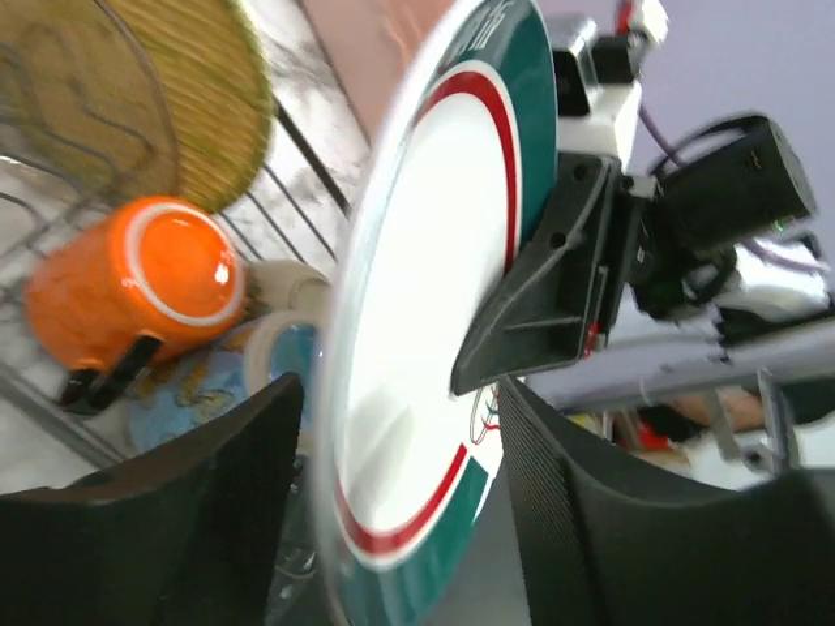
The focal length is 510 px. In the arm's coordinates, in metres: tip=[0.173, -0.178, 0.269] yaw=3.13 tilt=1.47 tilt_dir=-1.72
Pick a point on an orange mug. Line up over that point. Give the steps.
Orange mug: pixel (149, 283)
Spot straight below the gripper: (386, 387)
Gap right in the image ≈ -0.020 m
Gap up in the image ≈ 0.084 m
Image right, in the arm's axes = (cos(yaw), sin(yaw)) = (cos(3.13), sin(3.13)) = (-1.000, 0.012)
Image up, in the arm's axes = (-sin(yaw), cos(yaw)) = (-0.012, -1.000)
Move = gap right · image right + gap up · image up = -0.020 · (-1.000, 0.012) + 0.084 · (-0.012, -1.000) = (0.019, -0.084) m
New position = tip + move = (0.173, -0.178) + (0.019, -0.084) = (0.192, -0.262) m
Distance to move = √(0.019² + (-0.084)²) = 0.086 m
Already lined up (within 0.02 m)? 0.086 ≥ 0.02, so no
